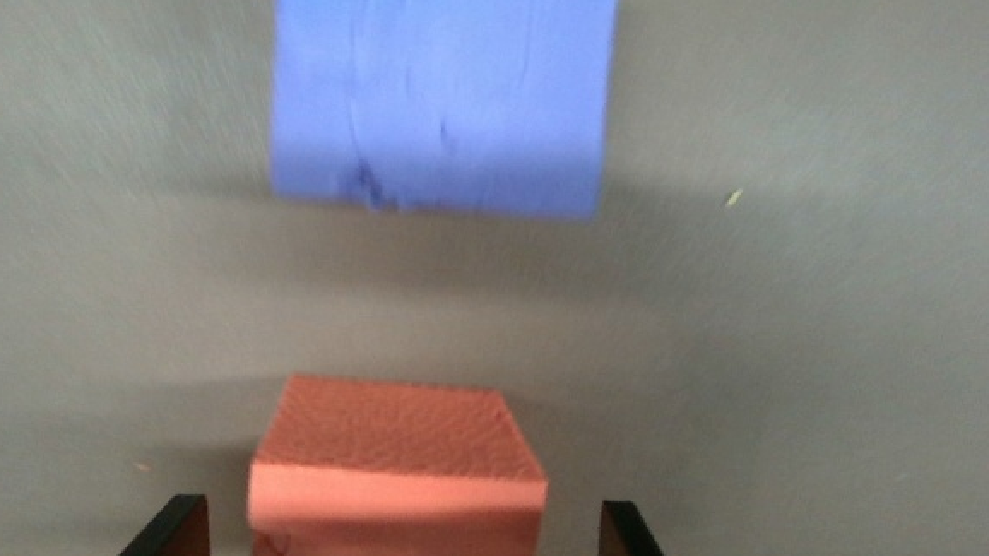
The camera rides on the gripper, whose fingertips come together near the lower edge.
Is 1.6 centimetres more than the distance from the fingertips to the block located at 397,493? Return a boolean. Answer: False
